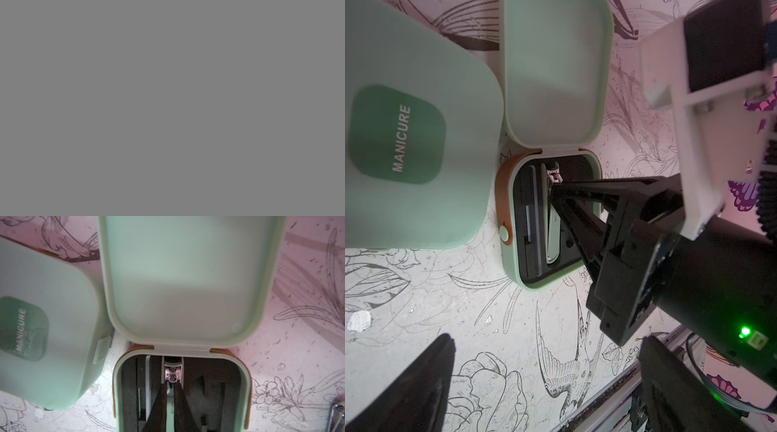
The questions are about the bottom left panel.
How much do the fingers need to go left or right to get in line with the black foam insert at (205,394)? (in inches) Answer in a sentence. With respect to the gripper tips, the lateral displacement of the black foam insert at (205,394) is 1.2 inches to the right.
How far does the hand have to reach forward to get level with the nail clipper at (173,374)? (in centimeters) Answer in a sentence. Looking down the gripper's axis, the fingertips are behind the nail clipper at (173,374) by 0.7 centimeters.
